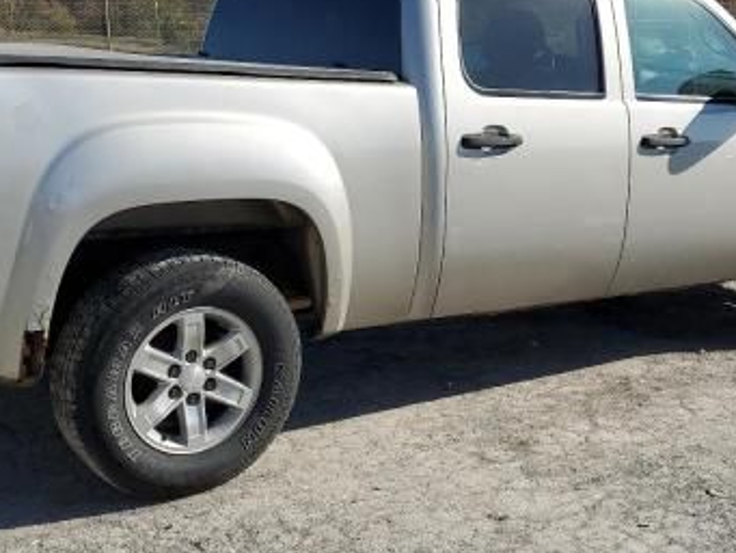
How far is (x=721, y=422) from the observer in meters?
4.70

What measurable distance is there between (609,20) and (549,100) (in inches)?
22.8

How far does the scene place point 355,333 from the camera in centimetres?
596

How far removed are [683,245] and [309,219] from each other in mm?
1943

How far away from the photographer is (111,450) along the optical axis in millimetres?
3605

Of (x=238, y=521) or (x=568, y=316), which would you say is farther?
(x=568, y=316)

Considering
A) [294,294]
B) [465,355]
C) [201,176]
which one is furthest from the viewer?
[465,355]

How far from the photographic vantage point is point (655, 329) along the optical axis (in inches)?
241

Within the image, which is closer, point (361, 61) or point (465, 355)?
point (361, 61)

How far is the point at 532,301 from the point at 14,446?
212 centimetres

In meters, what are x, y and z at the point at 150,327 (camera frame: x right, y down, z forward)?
(-0.70, 0.16, 3.61)

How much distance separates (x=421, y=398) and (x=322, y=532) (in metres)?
1.40

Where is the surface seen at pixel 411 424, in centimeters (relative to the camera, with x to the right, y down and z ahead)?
(18, 60, 465)

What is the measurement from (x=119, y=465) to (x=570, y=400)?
2.13 m

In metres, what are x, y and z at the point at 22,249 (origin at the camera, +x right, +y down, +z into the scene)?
(-1.03, -0.08, 3.33)

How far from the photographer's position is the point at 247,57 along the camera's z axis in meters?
5.01

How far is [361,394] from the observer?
16.5 feet

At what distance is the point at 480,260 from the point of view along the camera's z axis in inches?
170

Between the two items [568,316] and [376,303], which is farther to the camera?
[568,316]

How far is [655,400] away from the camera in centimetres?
496

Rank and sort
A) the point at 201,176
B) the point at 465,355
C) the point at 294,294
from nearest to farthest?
the point at 201,176 < the point at 294,294 < the point at 465,355

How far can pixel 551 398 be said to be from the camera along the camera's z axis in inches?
196

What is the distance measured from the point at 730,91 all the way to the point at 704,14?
38 centimetres
